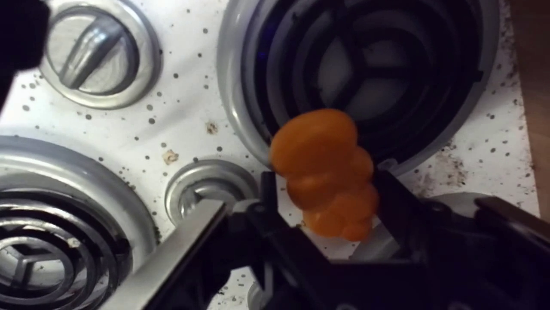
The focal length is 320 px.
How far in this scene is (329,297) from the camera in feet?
0.237

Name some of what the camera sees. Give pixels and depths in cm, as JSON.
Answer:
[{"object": "orange toy", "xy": [324, 168], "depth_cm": 13.9}]

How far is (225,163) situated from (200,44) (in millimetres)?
67

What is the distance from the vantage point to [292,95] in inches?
6.44

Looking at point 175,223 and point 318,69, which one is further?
point 175,223

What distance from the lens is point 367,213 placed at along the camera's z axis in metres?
0.145

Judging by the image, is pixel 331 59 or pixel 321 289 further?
pixel 331 59

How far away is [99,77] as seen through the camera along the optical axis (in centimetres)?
15.4

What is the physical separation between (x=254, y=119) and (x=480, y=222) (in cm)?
11.0

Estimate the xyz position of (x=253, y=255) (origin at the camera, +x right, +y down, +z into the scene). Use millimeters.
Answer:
(-8, 36, 114)

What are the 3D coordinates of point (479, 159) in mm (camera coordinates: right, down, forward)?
(129, 2, 199)

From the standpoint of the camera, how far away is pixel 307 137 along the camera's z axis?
13.2cm

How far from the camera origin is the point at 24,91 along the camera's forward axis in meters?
0.163

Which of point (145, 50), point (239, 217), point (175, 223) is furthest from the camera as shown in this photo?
point (175, 223)

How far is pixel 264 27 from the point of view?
148mm

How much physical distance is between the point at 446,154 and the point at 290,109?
106 millimetres

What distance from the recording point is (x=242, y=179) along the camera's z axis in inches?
7.37

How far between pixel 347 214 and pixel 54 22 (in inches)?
6.30
